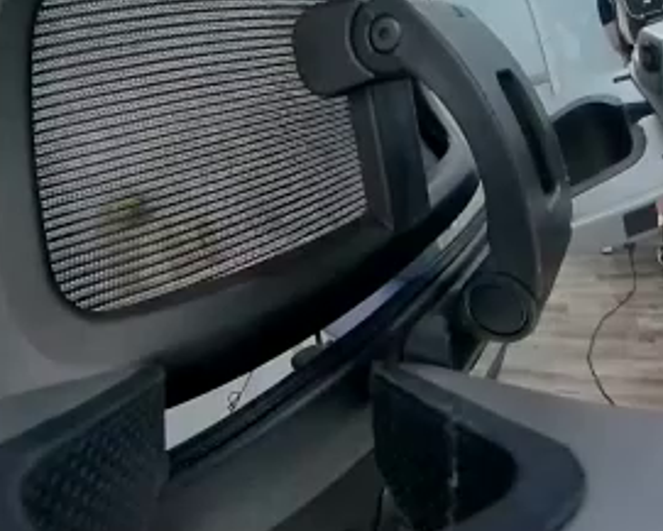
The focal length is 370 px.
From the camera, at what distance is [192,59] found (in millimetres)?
100

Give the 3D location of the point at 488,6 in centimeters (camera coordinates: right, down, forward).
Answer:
(111.2, -162.7, 201.3)

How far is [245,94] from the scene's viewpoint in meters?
0.111

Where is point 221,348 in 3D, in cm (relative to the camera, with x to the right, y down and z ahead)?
(-3.4, 2.7, 11.4)

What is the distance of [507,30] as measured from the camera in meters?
2.058

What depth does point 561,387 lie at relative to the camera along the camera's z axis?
4.476 feet

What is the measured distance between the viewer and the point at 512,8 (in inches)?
77.43

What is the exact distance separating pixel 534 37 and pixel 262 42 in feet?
8.910

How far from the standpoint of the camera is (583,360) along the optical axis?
1424 millimetres

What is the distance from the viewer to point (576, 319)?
1.632m

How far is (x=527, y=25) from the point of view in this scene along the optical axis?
199.4cm

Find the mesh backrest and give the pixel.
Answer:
[196,121]

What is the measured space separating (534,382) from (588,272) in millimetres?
821
